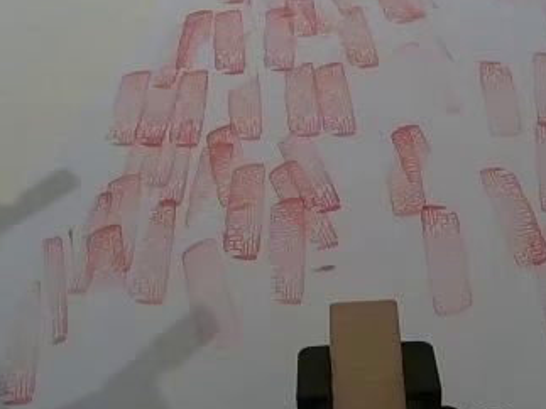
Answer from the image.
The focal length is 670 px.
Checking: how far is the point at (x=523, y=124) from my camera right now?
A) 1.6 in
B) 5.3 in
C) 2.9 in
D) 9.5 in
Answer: D
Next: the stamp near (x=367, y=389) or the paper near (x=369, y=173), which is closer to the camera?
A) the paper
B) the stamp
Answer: B
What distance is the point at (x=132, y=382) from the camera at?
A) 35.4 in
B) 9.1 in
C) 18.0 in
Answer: B
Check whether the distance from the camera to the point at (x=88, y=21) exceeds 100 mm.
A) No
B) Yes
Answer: B
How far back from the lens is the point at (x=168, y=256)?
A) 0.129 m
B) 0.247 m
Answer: B
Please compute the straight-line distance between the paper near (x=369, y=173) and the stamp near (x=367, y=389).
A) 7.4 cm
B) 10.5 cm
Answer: B
